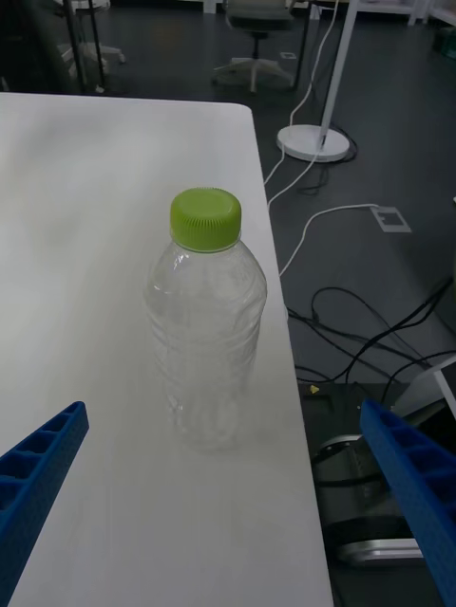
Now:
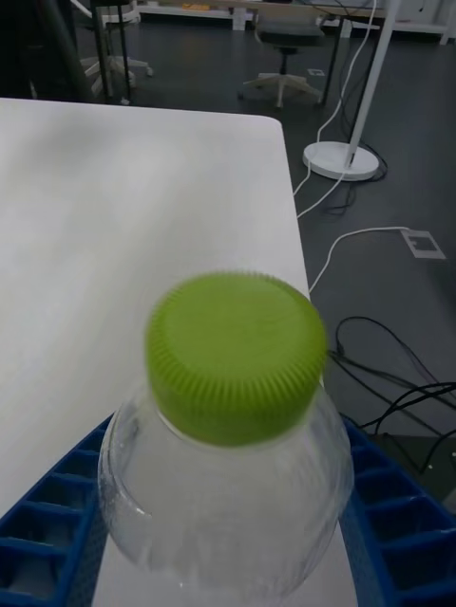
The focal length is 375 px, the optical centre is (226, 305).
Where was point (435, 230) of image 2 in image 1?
[402, 206]
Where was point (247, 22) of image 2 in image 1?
[218, 5]
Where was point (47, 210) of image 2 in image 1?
[53, 188]
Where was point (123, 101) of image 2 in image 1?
[97, 89]
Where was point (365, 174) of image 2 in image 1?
[336, 155]
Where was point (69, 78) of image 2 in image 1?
[50, 70]
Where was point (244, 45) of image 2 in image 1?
[216, 30]
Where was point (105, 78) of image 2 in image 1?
[79, 66]
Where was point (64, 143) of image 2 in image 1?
[58, 132]
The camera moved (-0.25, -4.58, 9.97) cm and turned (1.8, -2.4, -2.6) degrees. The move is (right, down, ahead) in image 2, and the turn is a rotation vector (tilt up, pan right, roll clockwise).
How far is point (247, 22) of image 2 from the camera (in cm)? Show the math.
Match in image 1: (218, 5)
Lens distortion: too large to triangulate
Depth: about 501.3 cm
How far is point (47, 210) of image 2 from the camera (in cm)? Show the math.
Match in image 1: (53, 188)
Lens distortion: small
With the camera's turn undone = (53, 188) rotated by (-1.8, 2.4, 2.6) degrees = (78, 196)
Parallax in x = 78 - 47 = 31 px
Pixels from centre = 78 - 226 = -148 px
Depth = (focal length * move right - pixels from centre * move ahead) / parallax = (375 * (-0.25) - (-148) * 9.97) / 31 = (-93.75 - (-1475.56)) / 31 = 1381.81 / 31 = 44.6 cm
